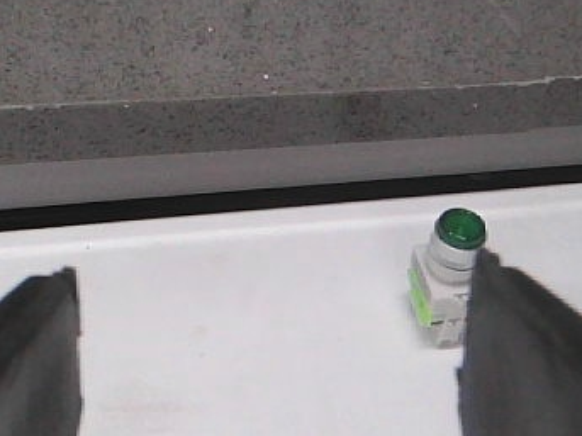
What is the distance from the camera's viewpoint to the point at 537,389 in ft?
0.320

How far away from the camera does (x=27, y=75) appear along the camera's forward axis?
0.436 m

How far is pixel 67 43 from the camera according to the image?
0.461 m

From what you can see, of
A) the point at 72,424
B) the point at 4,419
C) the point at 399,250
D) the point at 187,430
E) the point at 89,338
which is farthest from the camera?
the point at 399,250

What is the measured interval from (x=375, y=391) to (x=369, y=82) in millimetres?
164

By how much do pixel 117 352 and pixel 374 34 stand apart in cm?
23.4

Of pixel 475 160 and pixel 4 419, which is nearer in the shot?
pixel 4 419

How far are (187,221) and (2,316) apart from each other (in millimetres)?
408

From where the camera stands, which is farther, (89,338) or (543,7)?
(543,7)

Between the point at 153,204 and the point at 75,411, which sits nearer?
the point at 75,411

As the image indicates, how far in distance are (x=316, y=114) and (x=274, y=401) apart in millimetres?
153

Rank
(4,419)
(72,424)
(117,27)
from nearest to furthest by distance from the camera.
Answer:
1. (4,419)
2. (72,424)
3. (117,27)

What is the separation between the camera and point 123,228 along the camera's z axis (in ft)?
1.636

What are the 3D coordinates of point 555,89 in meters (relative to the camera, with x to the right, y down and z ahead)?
(0.154, -0.075, 0.484)

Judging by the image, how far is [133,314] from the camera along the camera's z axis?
457 mm

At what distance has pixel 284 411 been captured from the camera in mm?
426

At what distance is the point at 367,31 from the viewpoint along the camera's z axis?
0.497 meters

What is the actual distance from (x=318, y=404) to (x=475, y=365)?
324 mm

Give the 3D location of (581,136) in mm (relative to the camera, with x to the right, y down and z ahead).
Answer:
(187, -53, 542)

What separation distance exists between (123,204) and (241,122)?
10.6 cm

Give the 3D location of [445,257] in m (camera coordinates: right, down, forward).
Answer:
(0.076, 0.019, 0.416)

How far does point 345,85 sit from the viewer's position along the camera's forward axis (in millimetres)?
457

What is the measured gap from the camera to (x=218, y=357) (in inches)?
17.47
